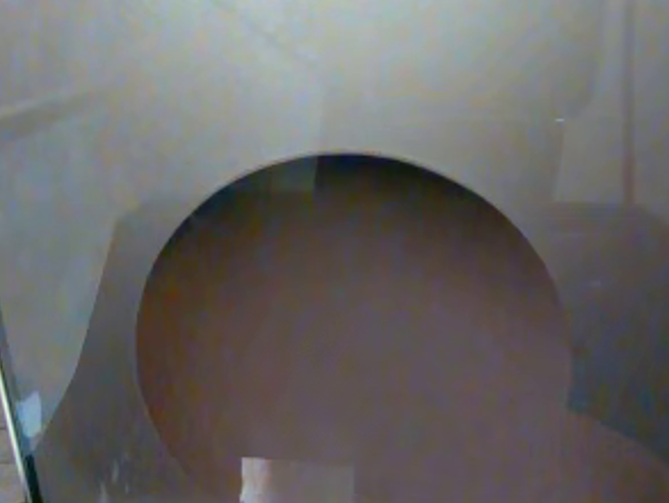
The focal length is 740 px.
How far back from the lens is point (578, 65) (inches)?
approximately 2.7 inches
How far away does point (398, 277) sit from the point where this was shot (inches)?
approximately 3.0 inches
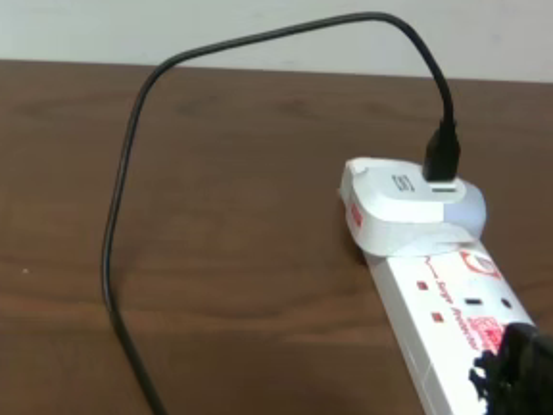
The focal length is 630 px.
How far back from the lens is point (484, 87) (inches)?
approximately 24.2 inches
How far away does point (212, 196) sit from the point where this was shot (inches)?
approximately 16.6 inches
